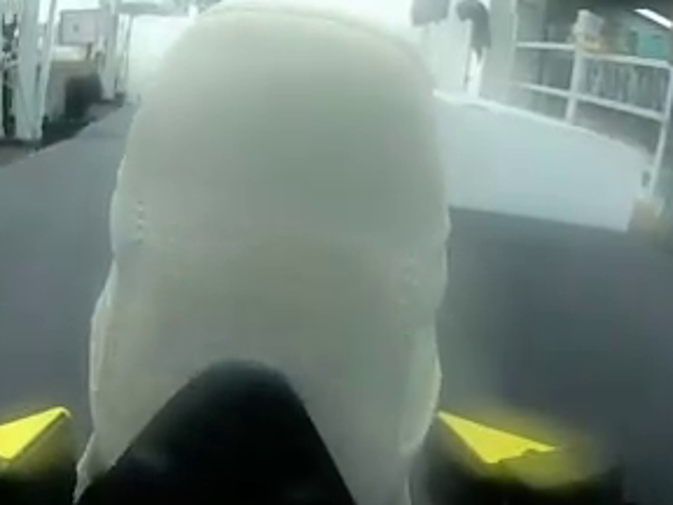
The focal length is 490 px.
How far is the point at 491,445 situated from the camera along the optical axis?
9.1 cm

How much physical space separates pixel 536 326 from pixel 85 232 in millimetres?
273

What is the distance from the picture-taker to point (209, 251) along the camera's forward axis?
0.07 metres

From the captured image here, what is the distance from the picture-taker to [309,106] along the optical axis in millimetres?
68

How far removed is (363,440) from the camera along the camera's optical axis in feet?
0.25

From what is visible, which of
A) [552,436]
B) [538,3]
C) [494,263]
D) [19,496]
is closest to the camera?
[19,496]

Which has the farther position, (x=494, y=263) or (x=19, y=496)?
(x=494, y=263)

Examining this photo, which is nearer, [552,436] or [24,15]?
[552,436]

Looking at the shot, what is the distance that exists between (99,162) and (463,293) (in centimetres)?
36.4

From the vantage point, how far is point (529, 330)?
25.0 cm

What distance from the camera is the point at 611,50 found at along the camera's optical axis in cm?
326.4

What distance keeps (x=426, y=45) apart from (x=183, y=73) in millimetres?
4844

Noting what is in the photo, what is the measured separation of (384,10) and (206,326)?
4.69m

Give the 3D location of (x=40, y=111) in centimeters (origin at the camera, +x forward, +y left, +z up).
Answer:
(177.2, 124.5, 61.4)

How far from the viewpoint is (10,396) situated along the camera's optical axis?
0.14 metres

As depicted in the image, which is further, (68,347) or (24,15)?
(24,15)

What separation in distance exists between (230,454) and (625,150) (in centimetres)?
55.1

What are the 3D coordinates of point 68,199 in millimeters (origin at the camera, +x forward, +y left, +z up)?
(326, 197, 39)

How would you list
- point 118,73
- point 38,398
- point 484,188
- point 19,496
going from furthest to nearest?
1. point 118,73
2. point 484,188
3. point 38,398
4. point 19,496

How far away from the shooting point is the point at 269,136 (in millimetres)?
68

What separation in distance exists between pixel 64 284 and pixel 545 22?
209.26 inches

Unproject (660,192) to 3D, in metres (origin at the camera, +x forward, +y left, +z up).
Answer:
(2.859, -2.260, 0.389)

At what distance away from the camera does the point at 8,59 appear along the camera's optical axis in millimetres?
1621
